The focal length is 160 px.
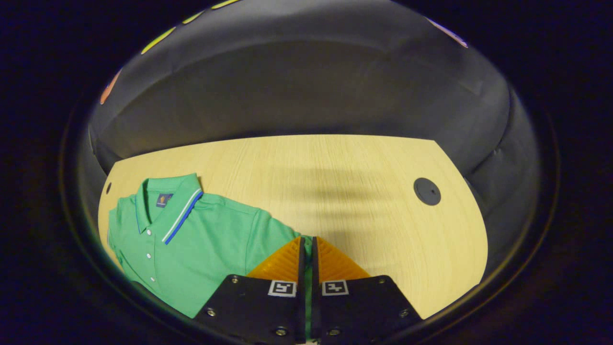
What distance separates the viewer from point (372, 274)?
110 mm

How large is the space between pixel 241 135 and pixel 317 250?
0.24m

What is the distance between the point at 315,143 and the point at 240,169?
122mm

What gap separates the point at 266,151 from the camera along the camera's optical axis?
0.22 m

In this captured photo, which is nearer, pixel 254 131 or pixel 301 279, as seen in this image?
pixel 301 279

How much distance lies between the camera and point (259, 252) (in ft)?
0.41

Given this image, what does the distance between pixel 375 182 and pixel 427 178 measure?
0.339 ft

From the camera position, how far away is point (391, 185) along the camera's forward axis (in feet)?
0.59

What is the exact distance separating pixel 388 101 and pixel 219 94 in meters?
0.27

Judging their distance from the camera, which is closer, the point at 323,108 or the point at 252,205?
the point at 252,205

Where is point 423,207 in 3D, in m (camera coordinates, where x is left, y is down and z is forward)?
(-0.154, 0.046, 0.157)

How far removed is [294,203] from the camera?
16.4 centimetres

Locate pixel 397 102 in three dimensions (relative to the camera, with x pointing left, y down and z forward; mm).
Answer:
(-154, -144, 198)

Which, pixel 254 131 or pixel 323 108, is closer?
pixel 323 108

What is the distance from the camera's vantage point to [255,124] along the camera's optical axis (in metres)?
0.23

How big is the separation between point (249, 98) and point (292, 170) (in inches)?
5.51

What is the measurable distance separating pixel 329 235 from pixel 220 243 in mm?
116

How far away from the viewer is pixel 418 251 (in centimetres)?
11.9

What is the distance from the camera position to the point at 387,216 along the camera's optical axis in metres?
0.15

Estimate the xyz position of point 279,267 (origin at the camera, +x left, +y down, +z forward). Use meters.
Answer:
(0.019, 0.071, 0.087)

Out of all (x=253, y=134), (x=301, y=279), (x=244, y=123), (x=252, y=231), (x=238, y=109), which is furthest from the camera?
(x=253, y=134)

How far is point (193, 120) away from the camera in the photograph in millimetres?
198

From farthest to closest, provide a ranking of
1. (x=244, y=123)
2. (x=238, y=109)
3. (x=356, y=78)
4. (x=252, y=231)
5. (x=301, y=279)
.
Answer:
(x=244, y=123) → (x=238, y=109) → (x=356, y=78) → (x=252, y=231) → (x=301, y=279)
